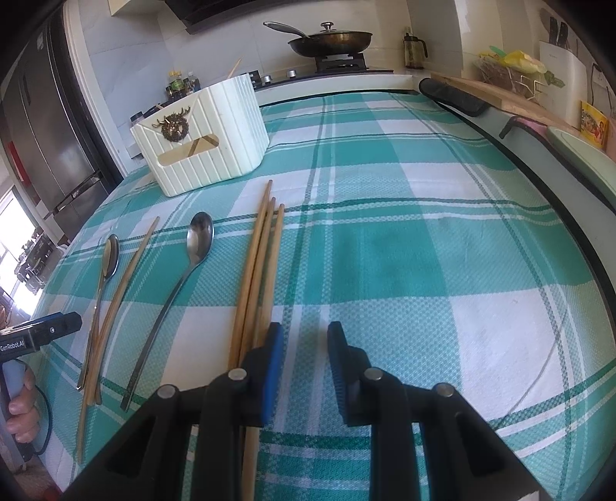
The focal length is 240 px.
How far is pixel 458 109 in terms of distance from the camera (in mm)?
289

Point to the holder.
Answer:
(204, 135)

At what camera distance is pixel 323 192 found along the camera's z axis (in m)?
0.212

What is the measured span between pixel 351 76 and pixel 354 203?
0.558m

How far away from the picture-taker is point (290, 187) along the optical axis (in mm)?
230

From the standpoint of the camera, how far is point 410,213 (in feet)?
0.562

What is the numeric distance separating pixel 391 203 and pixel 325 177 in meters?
0.079

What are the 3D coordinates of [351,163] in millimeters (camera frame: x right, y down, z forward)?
(52, -113, 240)

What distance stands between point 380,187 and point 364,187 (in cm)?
1.5

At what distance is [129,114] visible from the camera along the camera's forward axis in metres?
0.614

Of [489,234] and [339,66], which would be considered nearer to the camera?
[489,234]

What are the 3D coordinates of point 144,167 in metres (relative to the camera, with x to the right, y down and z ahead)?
(-0.445, -0.278, 0.508)

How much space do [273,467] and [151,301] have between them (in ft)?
0.522

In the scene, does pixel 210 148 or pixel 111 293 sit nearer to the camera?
pixel 111 293

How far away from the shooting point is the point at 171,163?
0.252 metres

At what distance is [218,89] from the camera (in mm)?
188

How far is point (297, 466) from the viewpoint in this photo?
8.1 cm

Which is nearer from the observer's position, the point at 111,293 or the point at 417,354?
the point at 417,354
